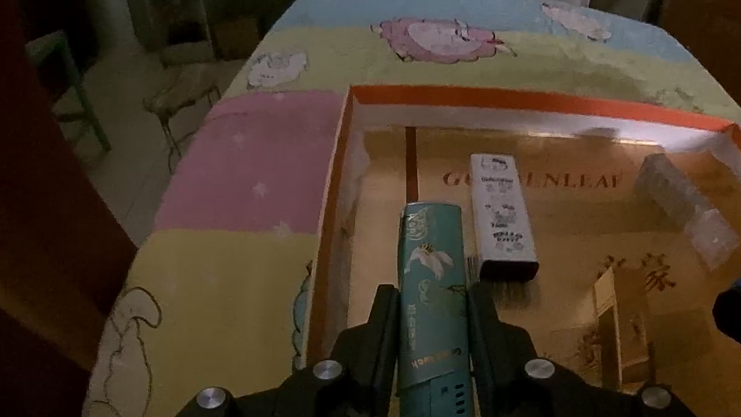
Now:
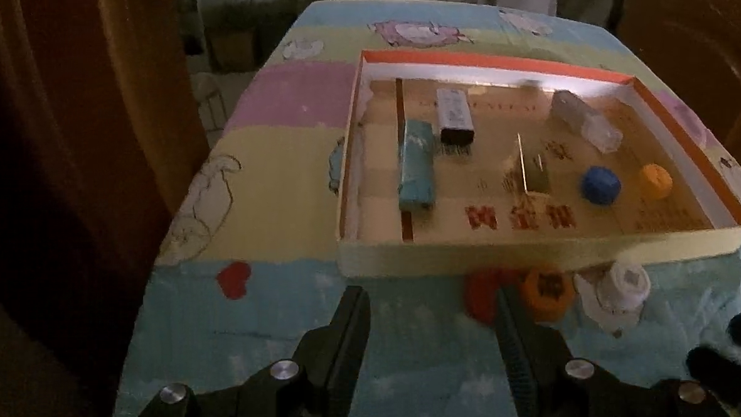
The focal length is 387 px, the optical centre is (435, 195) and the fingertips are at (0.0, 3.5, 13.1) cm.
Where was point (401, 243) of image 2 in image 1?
out of view
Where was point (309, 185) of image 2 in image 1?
[260, 361]
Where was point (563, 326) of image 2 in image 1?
out of view
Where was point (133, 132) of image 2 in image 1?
out of view
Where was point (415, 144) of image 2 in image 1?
[429, 272]
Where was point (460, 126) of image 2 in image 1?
[515, 253]
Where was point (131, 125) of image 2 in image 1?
out of view
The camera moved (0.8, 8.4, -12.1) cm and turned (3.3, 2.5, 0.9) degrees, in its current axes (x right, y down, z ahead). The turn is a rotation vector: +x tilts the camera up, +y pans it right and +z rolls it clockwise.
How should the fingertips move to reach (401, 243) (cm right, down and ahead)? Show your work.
In image 1: out of view, so can't triangulate
Estimated depth ≈ 18.3 cm
Right of the camera = (x − centre x) × depth ÷ focal length = (401 − 435) × 18.3 ÷ 387 = -1.6 cm
Down from the camera = (y − centre y) × depth ÷ focal length = (243 − 195) × 18.3 ÷ 387 = 2.3 cm
Offset = (right, down, depth) − fingertips = (-1.6, 2.3, 18.3) − (0.0, 3.5, 13.1) = (-1.6, -1.2, 5.2) cm
Between the fingers? no
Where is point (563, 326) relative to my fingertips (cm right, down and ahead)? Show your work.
In image 1: out of view, so can't triangulate
Estimated depth ≈ 19.2 cm
Right of the camera ≈ 6.9 cm
Down from the camera ≈ 7.1 cm
Offset = (right, down, depth) − fingertips = (6.9, 7.1, 19.2) − (0.0, 3.5, 13.1) = (6.9, 3.6, 6.1) cm
Between the fingers? no
